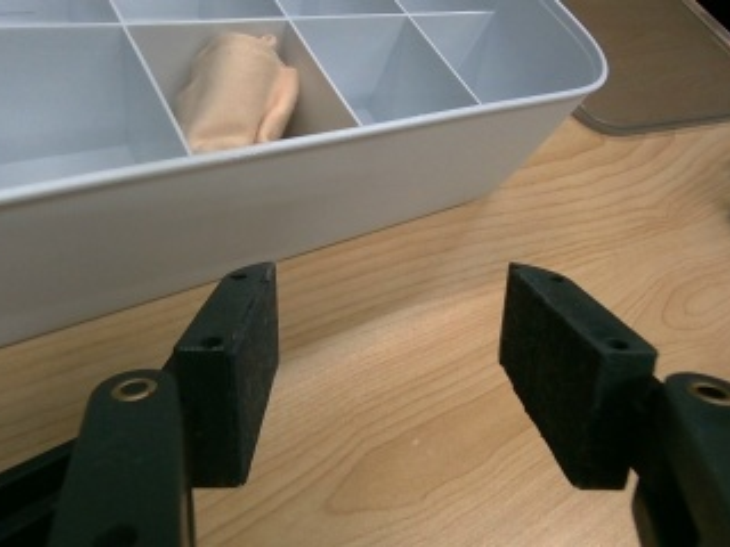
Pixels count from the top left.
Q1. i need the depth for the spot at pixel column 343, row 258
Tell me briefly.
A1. It's about 21.2 cm away.

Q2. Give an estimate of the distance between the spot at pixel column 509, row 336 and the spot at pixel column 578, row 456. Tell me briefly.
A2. About 2.8 cm.

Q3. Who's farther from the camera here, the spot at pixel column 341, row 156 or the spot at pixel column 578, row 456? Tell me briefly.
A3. The spot at pixel column 341, row 156 is further away.

